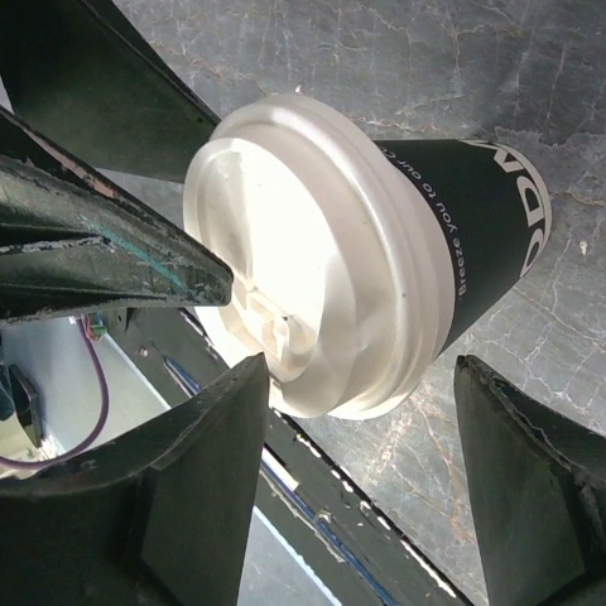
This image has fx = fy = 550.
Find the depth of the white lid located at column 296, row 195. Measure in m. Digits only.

0.13

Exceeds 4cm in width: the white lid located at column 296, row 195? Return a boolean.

true

